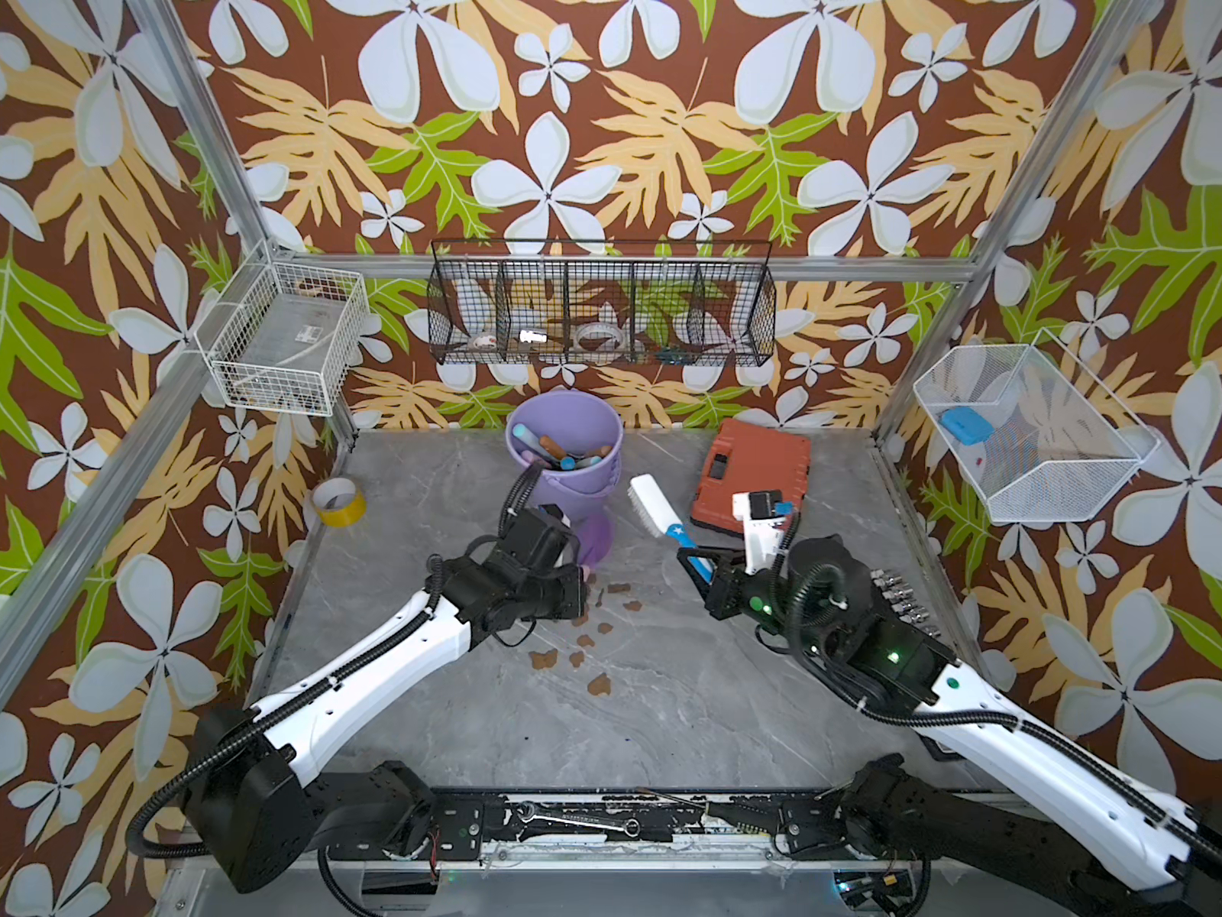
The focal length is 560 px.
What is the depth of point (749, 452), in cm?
113.7
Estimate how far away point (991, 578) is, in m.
0.930
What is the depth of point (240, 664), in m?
0.892
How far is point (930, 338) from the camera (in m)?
1.054
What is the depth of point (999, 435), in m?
0.849
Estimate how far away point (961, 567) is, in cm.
100.7
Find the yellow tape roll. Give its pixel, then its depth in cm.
(337, 502), 111.3 cm
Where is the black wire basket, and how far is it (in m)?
(523, 301), 0.984 m
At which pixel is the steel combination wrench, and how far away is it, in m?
(525, 813), 0.772 m
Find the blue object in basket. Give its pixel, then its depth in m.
(966, 424), 0.868 m
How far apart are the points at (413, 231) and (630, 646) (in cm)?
76.5
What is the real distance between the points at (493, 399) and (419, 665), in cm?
77.0
